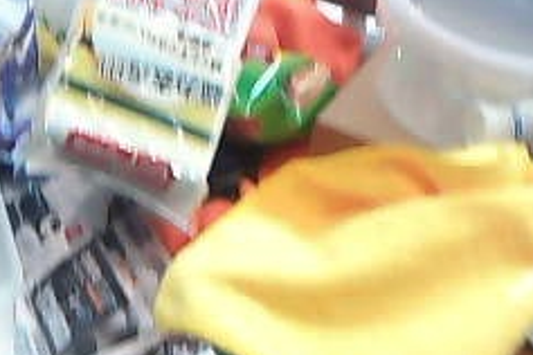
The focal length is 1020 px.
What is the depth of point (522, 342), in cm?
55.0
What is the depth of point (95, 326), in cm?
61.3
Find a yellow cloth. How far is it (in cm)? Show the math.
Position in the image: (378, 277)
Endpoints: (255, 191), (526, 332)
Size in the image = √((526 − 255)² + (332 − 191)²) = 305 px
Actual size ≈ 17.0 cm
Distance = focal length × actual size / size in the image = 1020 × 17.0 / 305 = 56.9 cm
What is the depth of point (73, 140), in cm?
60.5
